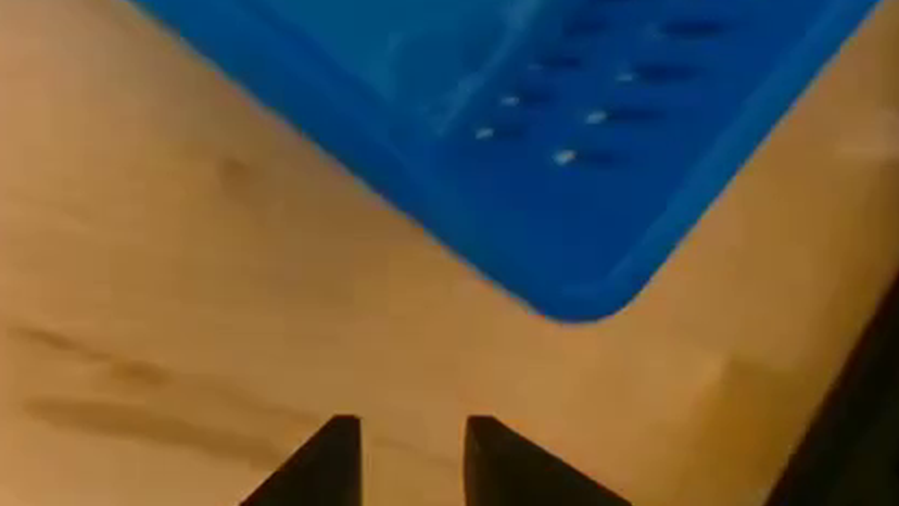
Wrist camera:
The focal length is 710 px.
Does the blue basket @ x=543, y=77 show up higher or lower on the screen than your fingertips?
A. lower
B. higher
B
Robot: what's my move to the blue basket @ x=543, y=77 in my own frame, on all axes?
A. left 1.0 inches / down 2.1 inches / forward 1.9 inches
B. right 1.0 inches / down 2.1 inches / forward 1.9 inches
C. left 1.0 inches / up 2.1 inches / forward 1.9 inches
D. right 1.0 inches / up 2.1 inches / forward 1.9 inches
D
